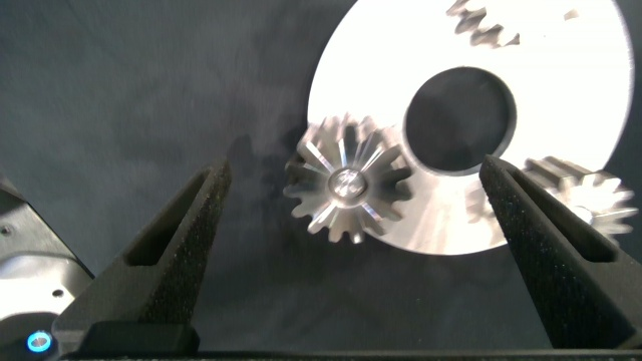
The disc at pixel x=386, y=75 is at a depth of 0.14 m.
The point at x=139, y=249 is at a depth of 0.08 m.
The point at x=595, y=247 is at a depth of 0.08 m.
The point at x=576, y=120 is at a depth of 0.14 m.
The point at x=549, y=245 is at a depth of 0.08 m.
